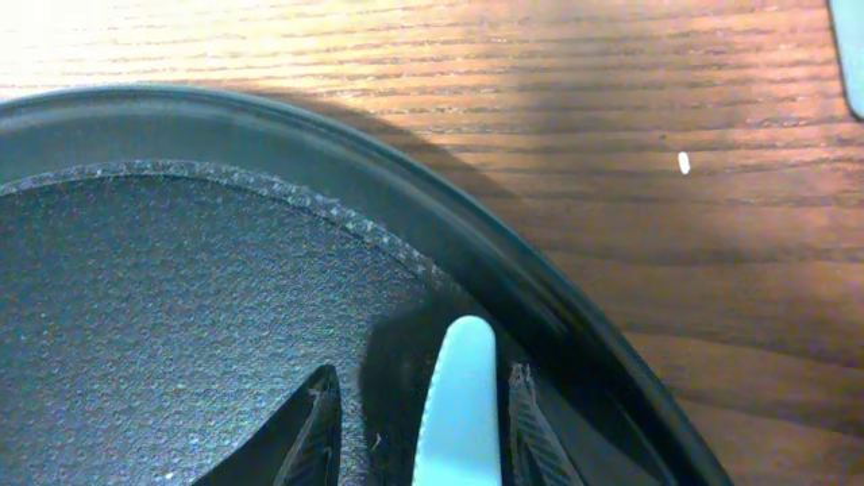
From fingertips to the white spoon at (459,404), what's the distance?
0.010 meters away.

